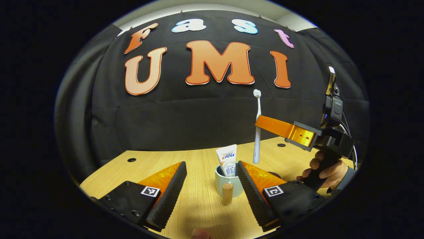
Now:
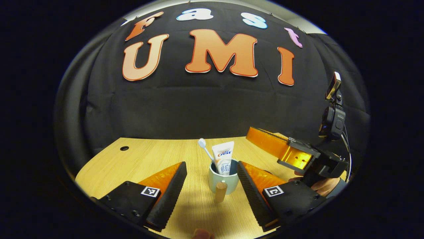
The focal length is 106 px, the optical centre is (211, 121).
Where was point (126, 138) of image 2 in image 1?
[132, 151]
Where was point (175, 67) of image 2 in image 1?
[175, 80]
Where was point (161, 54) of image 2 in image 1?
[161, 68]
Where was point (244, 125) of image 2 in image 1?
[248, 132]
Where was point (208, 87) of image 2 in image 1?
[208, 98]
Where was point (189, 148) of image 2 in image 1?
[196, 158]
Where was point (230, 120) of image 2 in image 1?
[233, 128]
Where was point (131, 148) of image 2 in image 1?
[138, 159]
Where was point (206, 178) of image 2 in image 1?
[214, 184]
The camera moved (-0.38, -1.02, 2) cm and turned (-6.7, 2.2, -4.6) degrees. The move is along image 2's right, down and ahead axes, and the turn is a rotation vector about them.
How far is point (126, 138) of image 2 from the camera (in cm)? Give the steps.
Match in image 1: (132, 151)
Lens distortion: too large to triangulate
Estimated depth: about 53.2 cm
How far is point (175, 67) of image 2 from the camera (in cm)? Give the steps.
Match in image 1: (175, 80)
Lens distortion: too large to triangulate
Estimated depth: about 44.3 cm
